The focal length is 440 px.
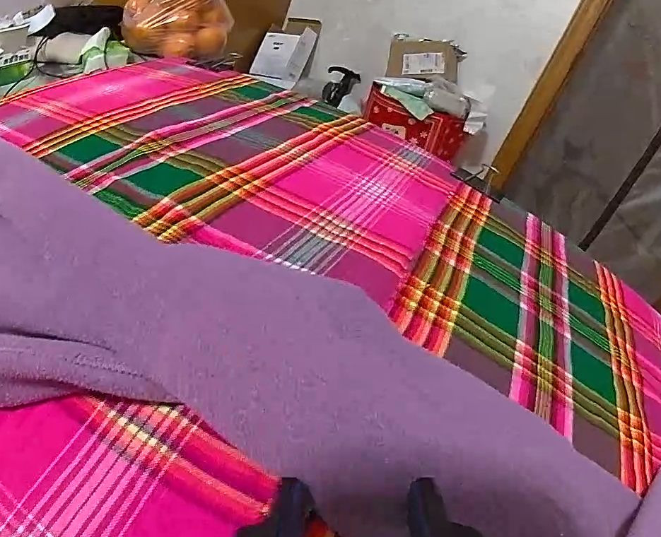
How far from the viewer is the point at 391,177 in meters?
0.325

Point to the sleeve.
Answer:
(430,439)

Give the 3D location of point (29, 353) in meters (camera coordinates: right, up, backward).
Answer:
(-0.099, -0.021, -0.116)

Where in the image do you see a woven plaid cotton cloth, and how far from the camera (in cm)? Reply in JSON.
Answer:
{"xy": [291, 191], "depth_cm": 26.3}

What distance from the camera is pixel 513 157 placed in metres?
1.326

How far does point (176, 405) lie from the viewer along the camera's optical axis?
133 mm

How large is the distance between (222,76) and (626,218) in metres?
1.576

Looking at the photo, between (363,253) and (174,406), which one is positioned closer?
(174,406)

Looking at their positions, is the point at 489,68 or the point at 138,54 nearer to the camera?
the point at 138,54

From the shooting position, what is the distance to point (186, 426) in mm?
128

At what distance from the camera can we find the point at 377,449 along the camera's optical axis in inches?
4.74

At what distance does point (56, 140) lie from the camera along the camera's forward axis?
0.842 ft

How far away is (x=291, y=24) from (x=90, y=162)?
152.8 cm

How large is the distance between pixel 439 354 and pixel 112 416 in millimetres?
137

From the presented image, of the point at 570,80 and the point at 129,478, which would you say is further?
the point at 570,80

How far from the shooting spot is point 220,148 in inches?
11.37

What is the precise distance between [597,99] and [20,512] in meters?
1.755

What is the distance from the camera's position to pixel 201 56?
3.088 ft

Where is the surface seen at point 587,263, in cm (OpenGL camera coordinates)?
(22.7, 1.6, -34.1)
